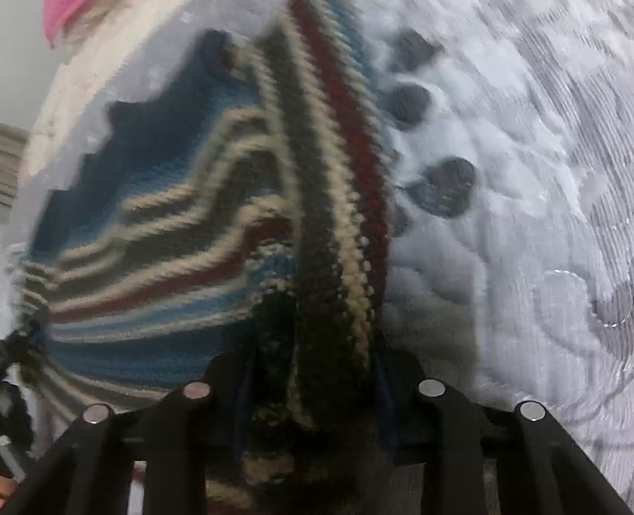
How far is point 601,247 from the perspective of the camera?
0.254 ft

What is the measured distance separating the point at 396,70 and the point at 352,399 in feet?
0.387

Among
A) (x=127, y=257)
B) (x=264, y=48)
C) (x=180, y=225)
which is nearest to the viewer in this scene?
(x=264, y=48)

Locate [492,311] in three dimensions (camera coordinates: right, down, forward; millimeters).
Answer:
(53, 17, 93)

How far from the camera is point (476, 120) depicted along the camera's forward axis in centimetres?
10.2

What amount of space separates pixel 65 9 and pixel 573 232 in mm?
1039

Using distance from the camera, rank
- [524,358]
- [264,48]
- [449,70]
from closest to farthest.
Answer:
[524,358]
[449,70]
[264,48]

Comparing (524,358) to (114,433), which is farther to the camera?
(524,358)

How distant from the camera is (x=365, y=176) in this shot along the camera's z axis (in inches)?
3.87

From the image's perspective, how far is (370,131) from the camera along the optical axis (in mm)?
100

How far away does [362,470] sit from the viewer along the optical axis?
0.332ft

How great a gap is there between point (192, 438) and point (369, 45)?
152mm

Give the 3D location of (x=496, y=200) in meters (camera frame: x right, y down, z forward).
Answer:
(0.056, -0.017, 0.097)

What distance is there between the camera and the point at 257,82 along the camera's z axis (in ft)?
0.437

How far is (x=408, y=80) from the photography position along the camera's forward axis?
0.115m

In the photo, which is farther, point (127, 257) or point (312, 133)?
point (127, 257)

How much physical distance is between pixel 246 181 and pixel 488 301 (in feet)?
0.318

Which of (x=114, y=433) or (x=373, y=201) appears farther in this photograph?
(x=373, y=201)

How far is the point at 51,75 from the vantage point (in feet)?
3.548

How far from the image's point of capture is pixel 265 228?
0.119 m

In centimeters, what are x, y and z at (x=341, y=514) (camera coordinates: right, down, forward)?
(0.9, 9.4, 9.9)

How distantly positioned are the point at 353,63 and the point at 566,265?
0.095m

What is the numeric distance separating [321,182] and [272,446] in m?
0.090
